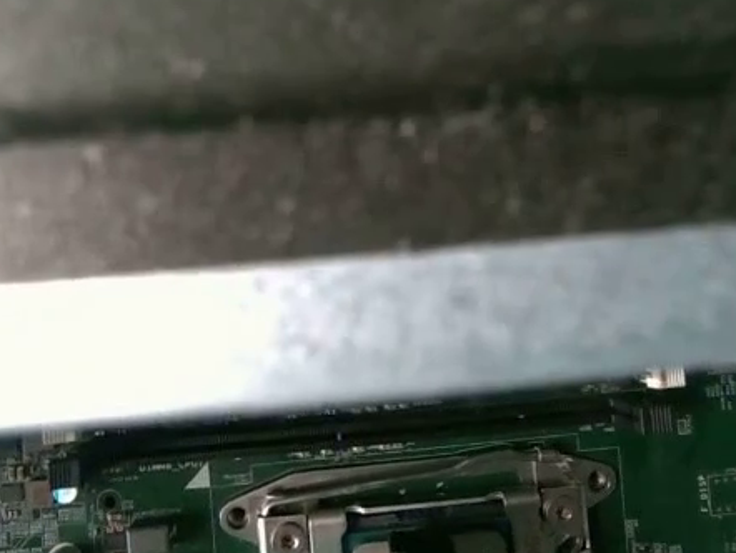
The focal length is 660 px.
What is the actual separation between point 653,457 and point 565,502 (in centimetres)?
2.9

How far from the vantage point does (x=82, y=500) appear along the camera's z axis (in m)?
0.165

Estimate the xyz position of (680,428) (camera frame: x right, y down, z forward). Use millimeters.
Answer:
(83, 41, 181)

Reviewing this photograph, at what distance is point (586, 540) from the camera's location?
0.564ft

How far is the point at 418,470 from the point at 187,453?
0.059 metres

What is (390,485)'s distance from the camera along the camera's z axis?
0.560 feet

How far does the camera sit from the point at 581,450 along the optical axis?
17.8 cm

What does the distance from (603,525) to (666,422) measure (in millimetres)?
32

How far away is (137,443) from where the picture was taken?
0.543 ft

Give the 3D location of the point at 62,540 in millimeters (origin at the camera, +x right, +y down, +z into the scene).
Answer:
(-78, 67, 165)

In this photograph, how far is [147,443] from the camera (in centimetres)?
16.6

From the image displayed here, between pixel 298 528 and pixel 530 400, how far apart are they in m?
0.067

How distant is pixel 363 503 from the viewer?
6.65 inches

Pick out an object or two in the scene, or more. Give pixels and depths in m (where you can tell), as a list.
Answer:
- cpu cover (320, 545): 0.164 m
- case wall (335, 175)

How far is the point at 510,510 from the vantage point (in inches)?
6.66
